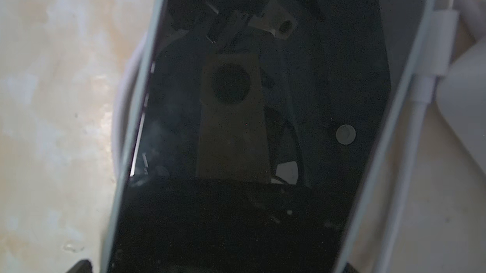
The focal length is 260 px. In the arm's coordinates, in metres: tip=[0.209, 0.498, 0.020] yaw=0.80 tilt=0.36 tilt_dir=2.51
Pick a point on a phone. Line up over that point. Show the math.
Phone: pixel (249, 223)
Where the gripper would land: (215, 262)
Offset right in the picture ≈ 0.011 m
Offset up in the picture ≈ 0.020 m
Picture right, in the arm's axes = (cos(yaw), sin(yaw)) = (cos(0.80), sin(0.80)) = (0.697, 0.717)
Picture up, in the arm's axes = (-sin(yaw), cos(yaw)) = (-0.717, 0.697)
Move = offset right · picture right + offset up · picture up = 0.011 · (0.697, 0.717) + 0.020 · (-0.717, 0.697) = (-0.007, 0.022) m
Target = tip + move = (0.209, 0.498) + (-0.007, 0.022) = (0.202, 0.520) m
Distance to move = √((-0.007)² + 0.022²) = 0.023 m
Already lined up (within 0.02 m)? 0.023 ≥ 0.02, so no
